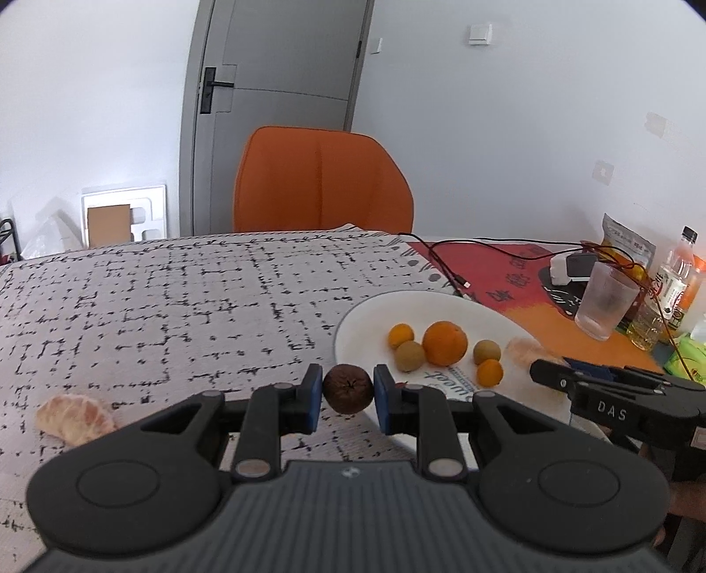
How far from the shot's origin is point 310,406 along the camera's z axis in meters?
0.098

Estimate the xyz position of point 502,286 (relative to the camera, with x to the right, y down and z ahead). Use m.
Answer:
(0.245, -0.013, 0.490)

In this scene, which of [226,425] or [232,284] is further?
[232,284]

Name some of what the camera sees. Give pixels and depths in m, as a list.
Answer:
- small dark brown round fruit (347, 388): 0.128 m
- orange chair (322, 181): 0.775 m
- white plate (366, 322): 0.282 m
- snack bag (627, 238): 0.488 m

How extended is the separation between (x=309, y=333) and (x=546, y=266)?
1.862 ft

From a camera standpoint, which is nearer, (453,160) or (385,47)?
(453,160)

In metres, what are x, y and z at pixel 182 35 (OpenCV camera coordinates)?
(-0.769, -1.182, 0.993)

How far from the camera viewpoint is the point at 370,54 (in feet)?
4.471

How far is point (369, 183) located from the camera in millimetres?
812

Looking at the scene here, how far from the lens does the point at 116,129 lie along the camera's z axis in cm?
109.2

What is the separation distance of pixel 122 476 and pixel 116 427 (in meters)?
0.158

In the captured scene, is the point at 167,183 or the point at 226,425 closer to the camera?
the point at 226,425

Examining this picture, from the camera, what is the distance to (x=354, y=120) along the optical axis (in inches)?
61.98

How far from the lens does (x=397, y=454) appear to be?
0.671 ft

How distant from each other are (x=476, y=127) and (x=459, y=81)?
204mm

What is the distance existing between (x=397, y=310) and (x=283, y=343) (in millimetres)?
110

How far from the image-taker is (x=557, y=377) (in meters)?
0.192

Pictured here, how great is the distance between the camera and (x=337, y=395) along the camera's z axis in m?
0.127
